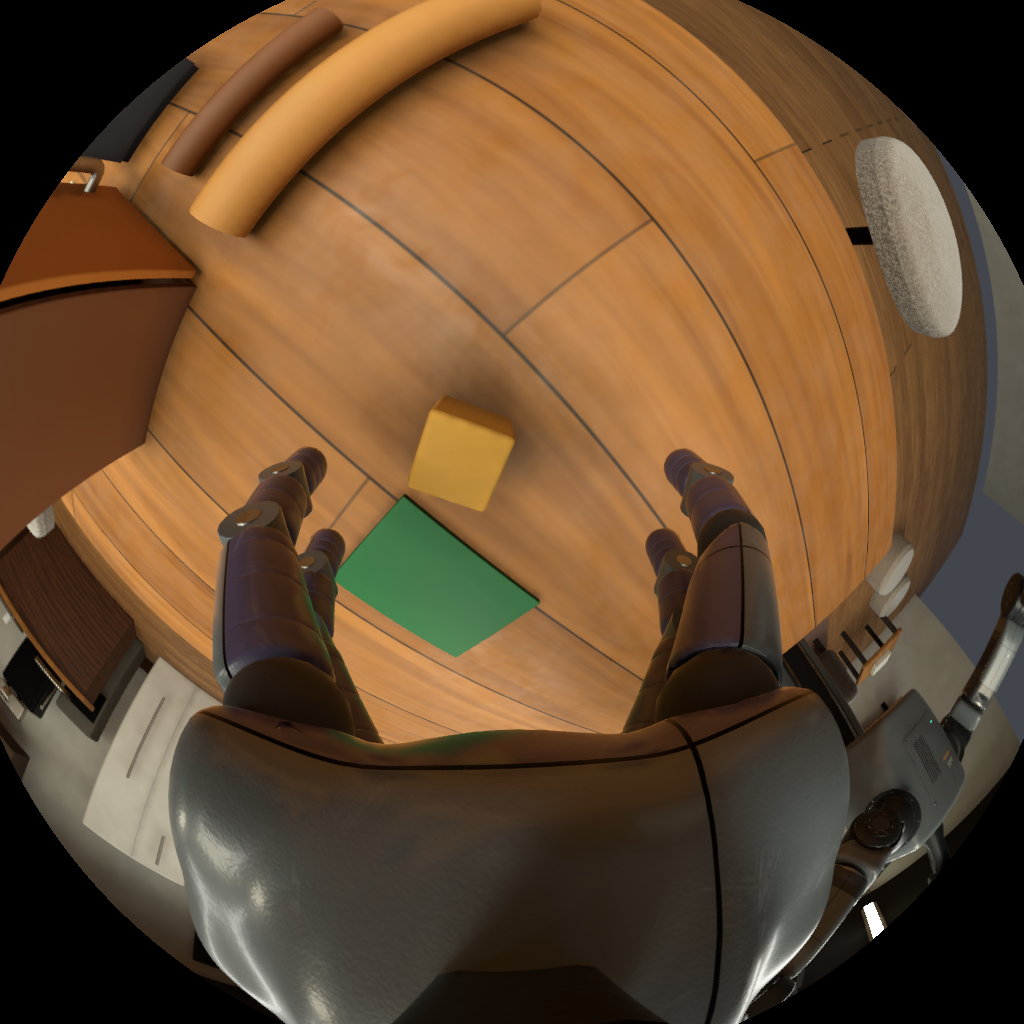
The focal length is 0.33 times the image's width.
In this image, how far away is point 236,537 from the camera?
65 mm

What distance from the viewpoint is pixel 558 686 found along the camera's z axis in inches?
15.32

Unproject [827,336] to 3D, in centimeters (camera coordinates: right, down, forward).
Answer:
(29.5, -16.4, 18.5)

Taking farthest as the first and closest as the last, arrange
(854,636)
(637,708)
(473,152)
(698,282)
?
(854,636)
(698,282)
(473,152)
(637,708)

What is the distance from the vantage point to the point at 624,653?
1.191 feet

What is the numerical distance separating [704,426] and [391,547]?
271 millimetres

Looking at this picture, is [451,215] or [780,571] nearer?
[451,215]

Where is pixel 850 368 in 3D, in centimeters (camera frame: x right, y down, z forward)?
(34.8, -14.8, 19.7)

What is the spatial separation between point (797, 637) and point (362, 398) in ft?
2.32

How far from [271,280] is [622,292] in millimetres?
247

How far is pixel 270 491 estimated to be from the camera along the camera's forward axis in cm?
8.9

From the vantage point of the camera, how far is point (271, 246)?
143 millimetres

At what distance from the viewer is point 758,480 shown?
10.12 inches

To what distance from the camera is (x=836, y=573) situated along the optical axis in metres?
0.34

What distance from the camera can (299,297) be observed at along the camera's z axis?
6.59 inches

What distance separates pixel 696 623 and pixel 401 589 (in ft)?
0.89

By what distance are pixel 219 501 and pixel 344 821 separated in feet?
1.13

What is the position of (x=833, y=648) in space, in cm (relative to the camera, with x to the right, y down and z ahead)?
(328.6, 139.5, 211.9)

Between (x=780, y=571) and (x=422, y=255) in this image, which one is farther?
(x=780, y=571)

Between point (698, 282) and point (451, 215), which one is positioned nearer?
point (451, 215)

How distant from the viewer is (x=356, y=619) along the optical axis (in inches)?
12.33

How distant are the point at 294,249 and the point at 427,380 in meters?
0.15

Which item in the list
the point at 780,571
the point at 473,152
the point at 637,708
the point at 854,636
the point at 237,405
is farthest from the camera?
the point at 854,636
